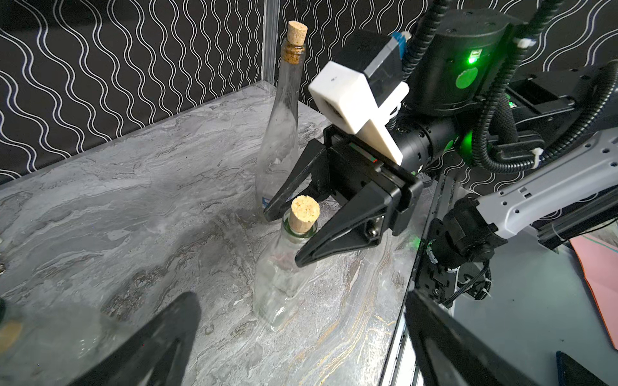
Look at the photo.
What is the current distance between the fingertips and the cork at pixel <305, 208>, in millimeters?
75
What is the current distance between the fingertips and the bottle at pixel <277, 157>, in millimeters?
263
